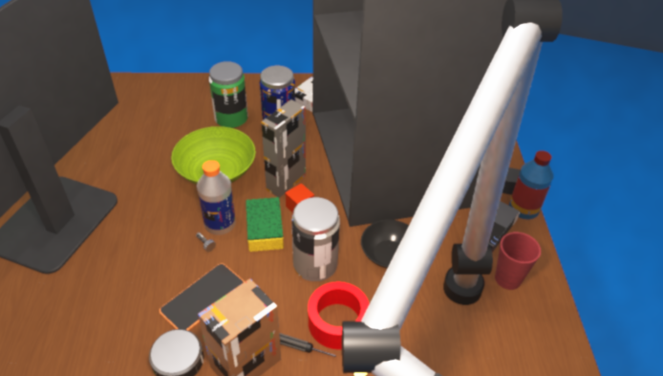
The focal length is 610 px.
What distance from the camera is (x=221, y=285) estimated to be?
111.7 centimetres

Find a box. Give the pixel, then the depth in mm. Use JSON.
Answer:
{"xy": [284, 147], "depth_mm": 1206}

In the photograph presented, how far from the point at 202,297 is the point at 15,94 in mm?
469

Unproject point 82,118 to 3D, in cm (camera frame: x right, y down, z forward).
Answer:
(-49.3, -13.8, 120.7)

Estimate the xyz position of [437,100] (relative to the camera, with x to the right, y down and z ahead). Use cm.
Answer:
(18.1, -14.9, 104.6)

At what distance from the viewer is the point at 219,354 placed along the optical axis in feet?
3.01

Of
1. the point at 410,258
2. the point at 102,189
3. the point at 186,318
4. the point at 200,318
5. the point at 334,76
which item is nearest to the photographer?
the point at 410,258

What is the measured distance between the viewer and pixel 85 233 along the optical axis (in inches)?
46.93

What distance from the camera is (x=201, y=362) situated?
1.00m

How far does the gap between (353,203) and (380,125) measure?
7.58 inches

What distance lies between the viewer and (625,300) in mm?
2207

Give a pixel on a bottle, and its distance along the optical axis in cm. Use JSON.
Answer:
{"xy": [532, 186], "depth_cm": 119.5}

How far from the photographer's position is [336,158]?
1.36 metres

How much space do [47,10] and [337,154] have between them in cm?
64.1

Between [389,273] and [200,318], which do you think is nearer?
[389,273]

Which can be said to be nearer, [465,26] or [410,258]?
[410,258]

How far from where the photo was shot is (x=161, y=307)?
108.1 centimetres

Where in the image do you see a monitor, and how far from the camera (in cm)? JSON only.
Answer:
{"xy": [14, 129], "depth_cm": 101.1}

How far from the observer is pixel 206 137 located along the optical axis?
136.0 centimetres

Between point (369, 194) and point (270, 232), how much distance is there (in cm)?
20.3
